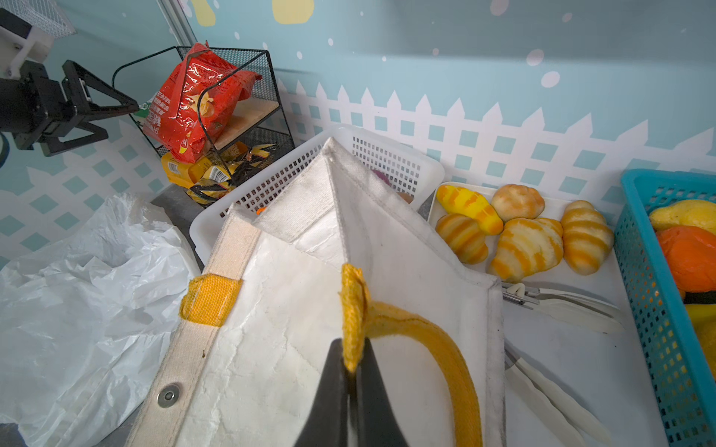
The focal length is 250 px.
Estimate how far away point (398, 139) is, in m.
0.55
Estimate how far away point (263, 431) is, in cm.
21.2
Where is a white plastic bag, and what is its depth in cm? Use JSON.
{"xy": [90, 295], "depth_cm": 38.2}
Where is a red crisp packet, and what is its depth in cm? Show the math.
Pixel: (172, 126)
Endpoints: (168, 78), (226, 123)
Size in the image = sqrt((226 - 168)**2 + (123 - 78)**2) = 73 px
Physical size ~ 12.9 cm
Distance = focal length * physical size / size in the image = 250 * 12.9 / 73 = 44.2 cm
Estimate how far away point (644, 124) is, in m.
0.34
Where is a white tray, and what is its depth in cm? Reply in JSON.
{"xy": [595, 364], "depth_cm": 29.7}
